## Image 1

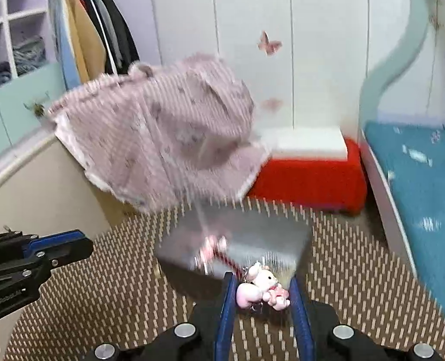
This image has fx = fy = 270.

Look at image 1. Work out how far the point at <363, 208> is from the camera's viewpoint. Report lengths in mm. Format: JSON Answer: {"value_mm": 1345}
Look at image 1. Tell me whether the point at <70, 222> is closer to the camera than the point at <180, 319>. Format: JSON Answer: {"value": false}
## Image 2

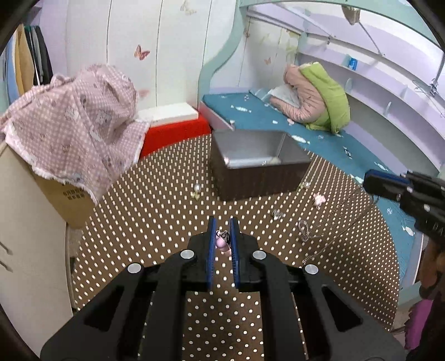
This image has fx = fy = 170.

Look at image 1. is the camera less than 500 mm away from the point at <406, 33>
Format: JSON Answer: {"value": false}
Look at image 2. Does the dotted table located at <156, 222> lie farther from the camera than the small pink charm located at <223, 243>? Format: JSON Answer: {"value": true}
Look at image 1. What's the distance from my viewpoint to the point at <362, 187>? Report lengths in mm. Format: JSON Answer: {"value_mm": 1191}
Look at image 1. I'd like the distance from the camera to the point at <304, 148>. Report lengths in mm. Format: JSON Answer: {"value_mm": 1234}
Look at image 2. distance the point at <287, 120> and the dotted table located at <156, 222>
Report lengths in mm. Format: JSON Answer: {"value_mm": 1319}
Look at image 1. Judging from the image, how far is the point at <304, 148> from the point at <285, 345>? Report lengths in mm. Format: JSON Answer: {"value_mm": 1117}
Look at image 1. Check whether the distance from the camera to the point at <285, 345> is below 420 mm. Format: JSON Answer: {"value": true}
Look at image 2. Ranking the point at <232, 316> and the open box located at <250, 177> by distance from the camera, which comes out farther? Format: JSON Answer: {"value": "open box located at <250, 177>"}
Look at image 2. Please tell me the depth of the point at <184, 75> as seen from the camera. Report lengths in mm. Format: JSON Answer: {"value_mm": 1227}
